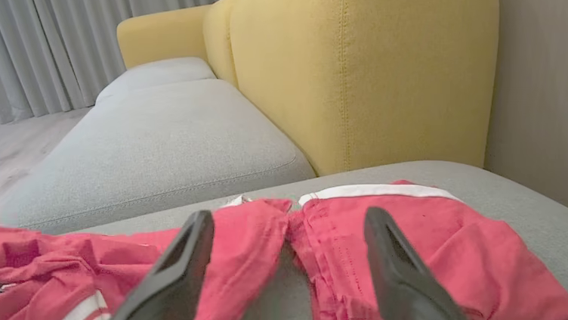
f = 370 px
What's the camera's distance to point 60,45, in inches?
130.4 in.

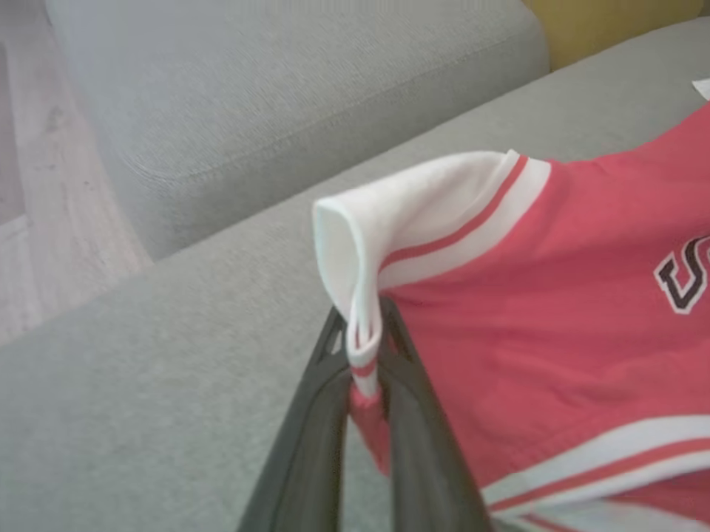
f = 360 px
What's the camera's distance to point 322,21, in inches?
16.3 in.

